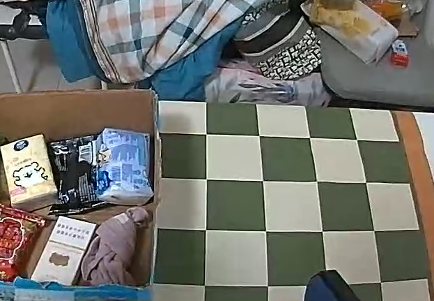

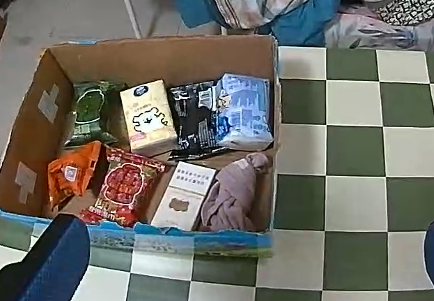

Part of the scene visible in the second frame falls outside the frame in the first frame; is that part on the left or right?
left
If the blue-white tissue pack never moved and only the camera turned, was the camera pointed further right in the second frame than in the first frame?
no
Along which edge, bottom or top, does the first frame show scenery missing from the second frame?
top
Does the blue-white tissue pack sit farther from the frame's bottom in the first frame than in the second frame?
no
